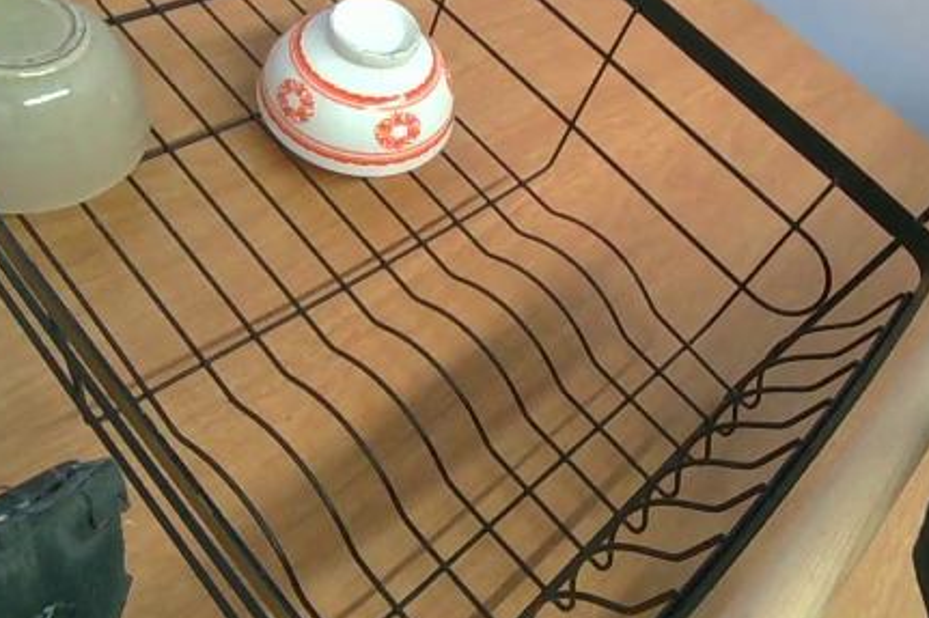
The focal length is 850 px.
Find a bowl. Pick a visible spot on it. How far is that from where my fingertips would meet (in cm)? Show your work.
Where the fingertips would meet: pixel (522, 514), depth: about 9.5 cm
Bowl: pixel (354, 93), depth: about 43.9 cm
Ahead = object depth - fingertip depth = 43.9 - 9.5 = 34.4 cm
Right of the fingertips: about -8.5 cm
Down from the fingertips: about -9.7 cm
Distance = sqrt(ahead^2 + right^2 + down^2) = sqrt(34.4^2 + (-8.5)^2 + (-9.7)^2) = 36.7 cm
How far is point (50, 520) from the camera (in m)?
0.080
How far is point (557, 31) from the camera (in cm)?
65.3
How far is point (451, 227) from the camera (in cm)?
48.9
